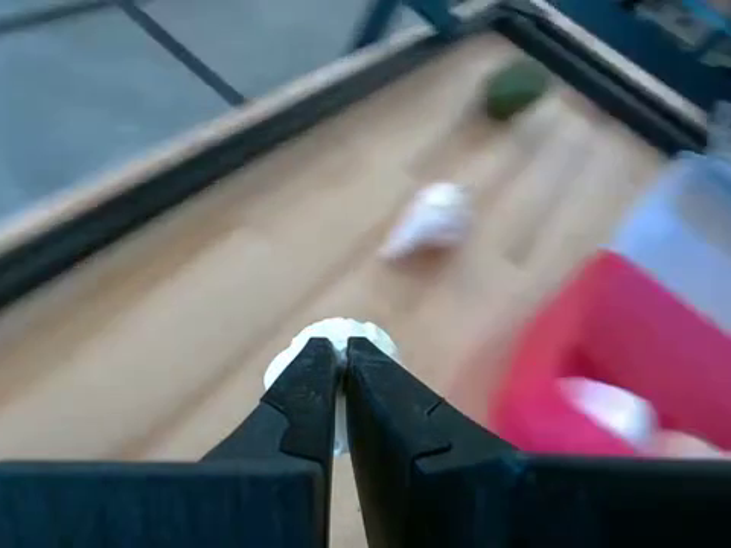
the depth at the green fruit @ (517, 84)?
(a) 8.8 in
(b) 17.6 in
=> (b) 17.6 in
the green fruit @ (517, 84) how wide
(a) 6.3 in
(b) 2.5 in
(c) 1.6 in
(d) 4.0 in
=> (c) 1.6 in
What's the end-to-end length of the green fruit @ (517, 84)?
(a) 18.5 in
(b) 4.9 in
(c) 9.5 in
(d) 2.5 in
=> (d) 2.5 in
